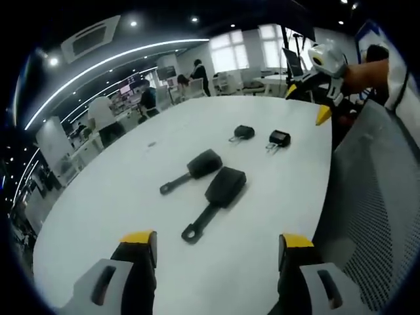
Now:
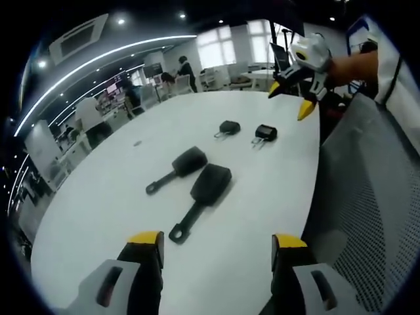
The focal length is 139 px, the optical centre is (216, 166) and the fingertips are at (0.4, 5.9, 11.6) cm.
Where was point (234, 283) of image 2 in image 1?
[243, 283]
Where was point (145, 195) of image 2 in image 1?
[158, 196]
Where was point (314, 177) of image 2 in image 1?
[326, 182]
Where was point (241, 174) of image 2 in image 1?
[256, 177]
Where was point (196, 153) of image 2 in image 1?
[211, 156]
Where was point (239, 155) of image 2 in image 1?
[253, 159]
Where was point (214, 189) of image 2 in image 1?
[228, 191]
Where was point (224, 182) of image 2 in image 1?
[238, 185]
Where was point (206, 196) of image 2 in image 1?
[220, 198]
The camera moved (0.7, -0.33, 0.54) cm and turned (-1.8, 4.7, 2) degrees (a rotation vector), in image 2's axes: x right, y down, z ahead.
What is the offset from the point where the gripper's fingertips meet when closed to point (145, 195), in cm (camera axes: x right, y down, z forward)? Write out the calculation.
Match in image 1: (158, 196)
Lens distortion: too large to triangulate
Estimated depth ≈ 27.2 cm
Right of the camera ≈ -15.5 cm
Down from the camera ≈ 6.4 cm
Offset = (right, down, depth) - fingertips = (-15.5, 6.4, 27.2) - (0.4, 5.9, 11.6) = (-15.9, 0.5, 15.6) cm
Would closing now pinch that exact spot? no
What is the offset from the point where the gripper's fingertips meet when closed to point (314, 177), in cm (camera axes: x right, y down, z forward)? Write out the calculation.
Match in image 1: (326, 182)
Lens distortion: too large to triangulate
Estimated depth ≈ 23.0 cm
Right of the camera ≈ 19.9 cm
Down from the camera ≈ 2.2 cm
Offset = (right, down, depth) - fingertips = (19.9, 2.2, 23.0) - (0.4, 5.9, 11.6) = (19.5, -3.7, 11.4) cm
Would closing now pinch that exact spot? no
